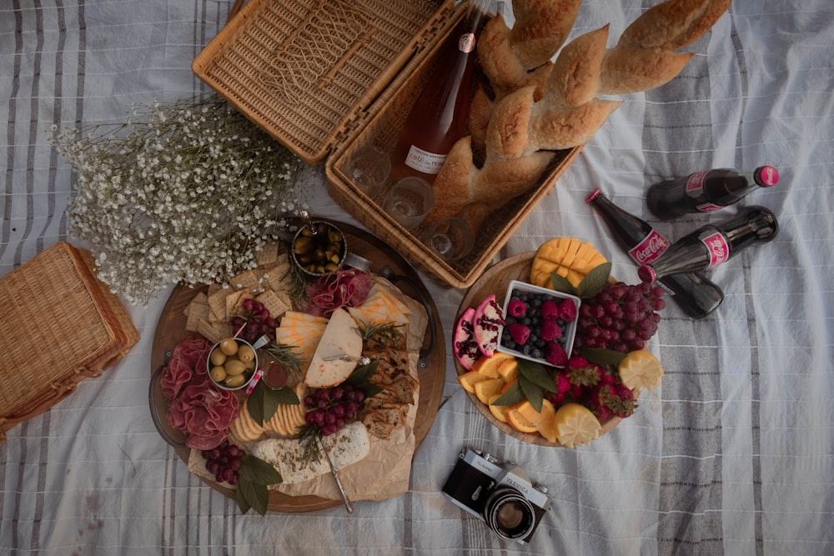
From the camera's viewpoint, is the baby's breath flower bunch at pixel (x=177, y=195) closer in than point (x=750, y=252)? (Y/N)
Y.
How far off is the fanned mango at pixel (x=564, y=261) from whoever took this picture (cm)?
76.6 cm.
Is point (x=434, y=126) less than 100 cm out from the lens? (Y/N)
Y.
